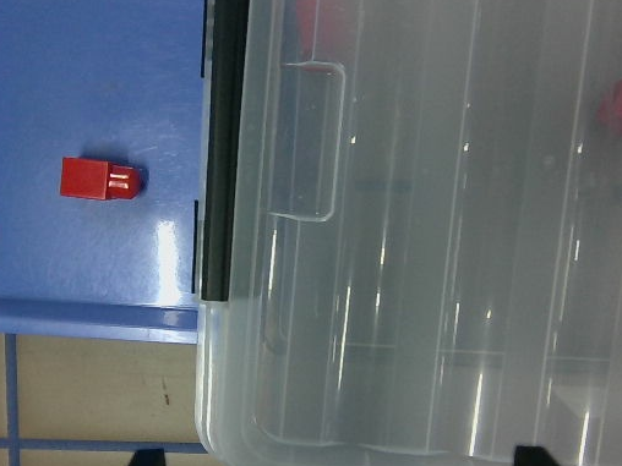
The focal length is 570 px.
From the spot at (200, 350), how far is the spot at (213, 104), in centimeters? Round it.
14 centimeters
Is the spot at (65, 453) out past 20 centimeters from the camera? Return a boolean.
True
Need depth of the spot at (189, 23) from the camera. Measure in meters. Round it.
0.47 meters
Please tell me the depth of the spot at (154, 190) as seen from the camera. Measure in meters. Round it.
0.48 meters
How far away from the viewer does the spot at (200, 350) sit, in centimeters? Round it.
32 centimeters
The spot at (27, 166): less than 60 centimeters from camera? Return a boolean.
True
